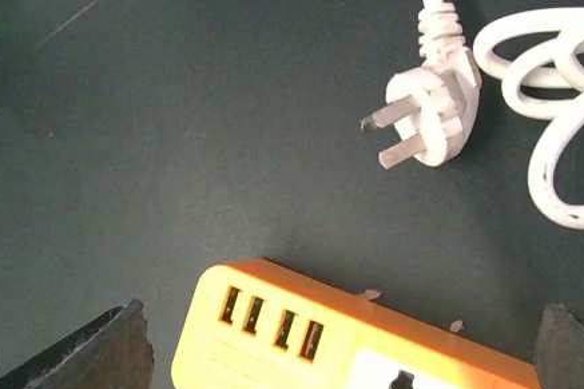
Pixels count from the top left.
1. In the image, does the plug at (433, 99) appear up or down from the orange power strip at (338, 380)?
up
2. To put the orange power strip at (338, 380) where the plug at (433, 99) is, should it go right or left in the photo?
right
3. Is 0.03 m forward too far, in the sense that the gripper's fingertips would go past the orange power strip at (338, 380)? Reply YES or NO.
NO
